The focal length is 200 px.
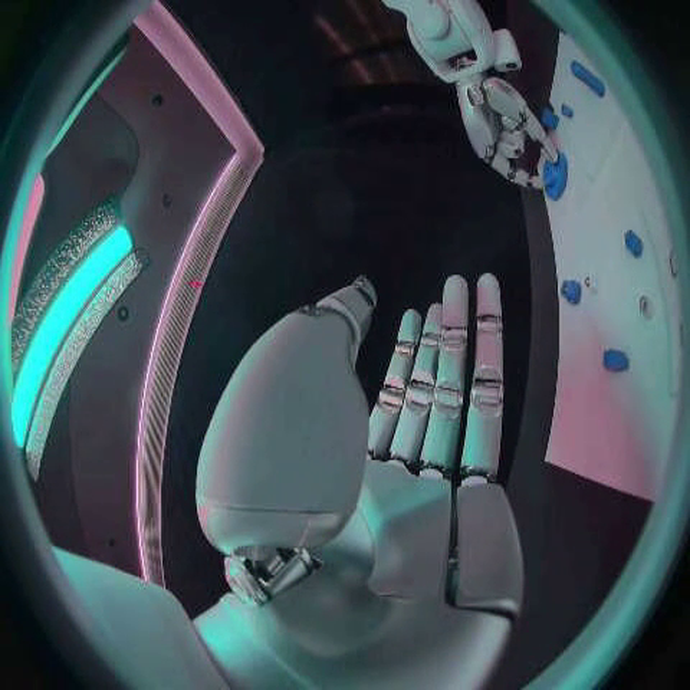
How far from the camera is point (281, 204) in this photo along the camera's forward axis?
806mm

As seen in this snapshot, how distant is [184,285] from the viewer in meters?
0.842

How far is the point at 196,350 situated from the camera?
816 millimetres

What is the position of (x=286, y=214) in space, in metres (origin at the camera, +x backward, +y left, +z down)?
(-0.760, 0.267, -0.456)

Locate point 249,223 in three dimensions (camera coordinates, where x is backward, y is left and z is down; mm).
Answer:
(-887, 523, -517)

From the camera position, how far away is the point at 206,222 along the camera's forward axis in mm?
899

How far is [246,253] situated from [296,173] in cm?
41.8

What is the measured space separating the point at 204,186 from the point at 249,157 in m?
0.386

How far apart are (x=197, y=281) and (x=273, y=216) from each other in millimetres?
553

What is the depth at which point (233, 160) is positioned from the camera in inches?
38.08

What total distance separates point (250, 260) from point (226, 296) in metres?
0.180

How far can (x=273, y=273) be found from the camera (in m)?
0.709

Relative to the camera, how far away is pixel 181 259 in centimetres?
81.5

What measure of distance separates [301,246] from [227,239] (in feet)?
2.031

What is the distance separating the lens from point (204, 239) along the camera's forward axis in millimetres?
905

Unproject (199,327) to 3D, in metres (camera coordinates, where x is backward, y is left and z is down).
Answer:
(-0.854, 0.785, -0.077)

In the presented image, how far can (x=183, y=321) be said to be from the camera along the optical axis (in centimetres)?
84.8
